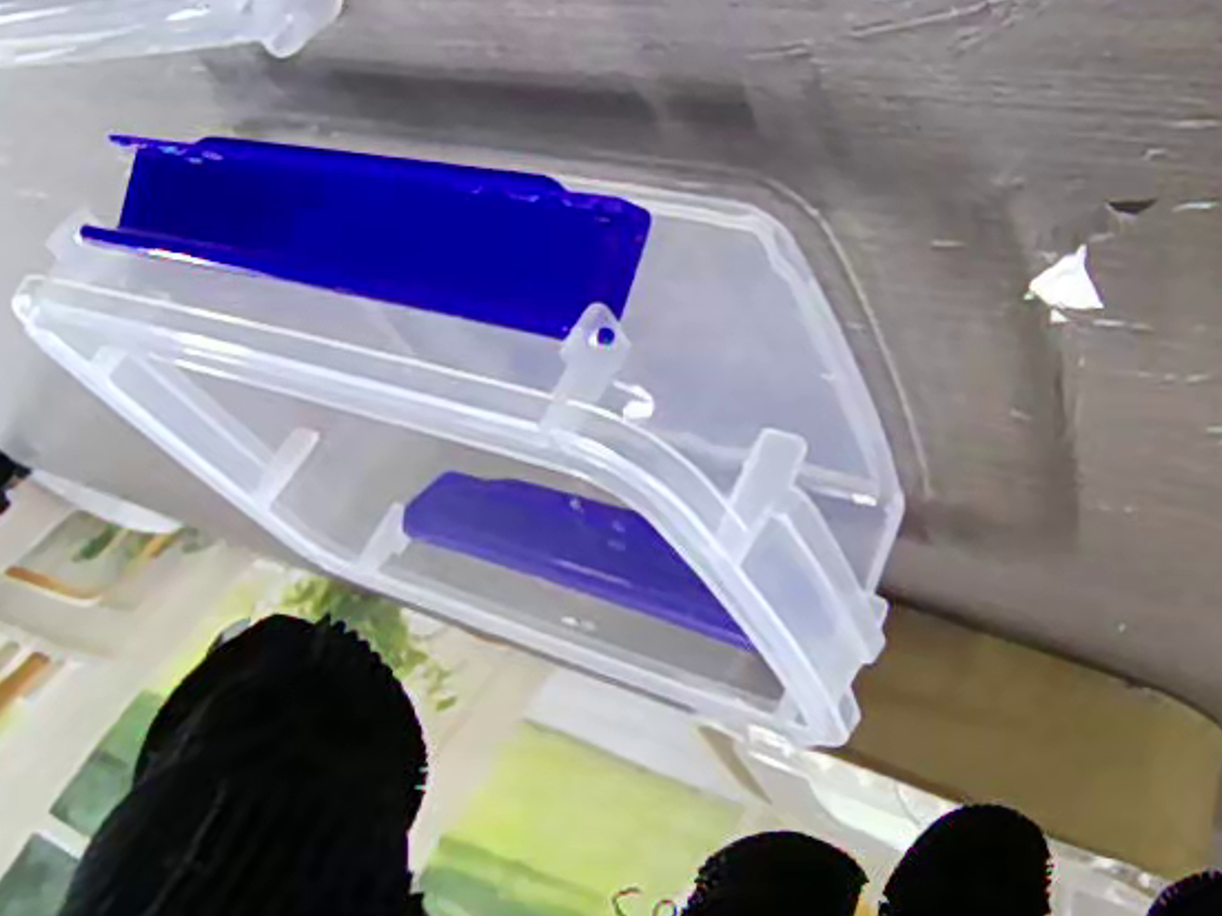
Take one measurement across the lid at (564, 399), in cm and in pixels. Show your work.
Real span ~ 20.3 cm
Opposite edges: (91, 224), (896, 522)
Span in the image = sqrt((896 - 91)**2 + (522 - 224)**2) = 858 px
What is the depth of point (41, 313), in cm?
28.3
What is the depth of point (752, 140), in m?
0.22
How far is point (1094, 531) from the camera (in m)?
0.29
